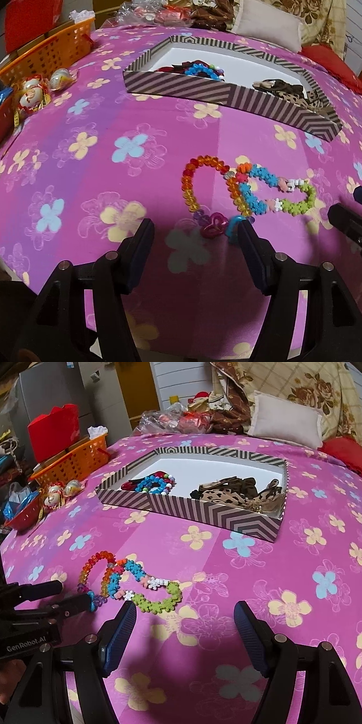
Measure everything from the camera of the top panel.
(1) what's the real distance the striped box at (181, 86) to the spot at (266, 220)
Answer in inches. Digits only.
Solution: 7.2
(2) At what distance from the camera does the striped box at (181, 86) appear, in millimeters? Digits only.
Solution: 196
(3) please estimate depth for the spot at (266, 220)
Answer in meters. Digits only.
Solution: 0.135
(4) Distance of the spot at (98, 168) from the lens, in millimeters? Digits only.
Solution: 158
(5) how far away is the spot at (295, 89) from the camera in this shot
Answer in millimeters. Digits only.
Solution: 214
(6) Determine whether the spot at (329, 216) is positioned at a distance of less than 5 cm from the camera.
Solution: No.
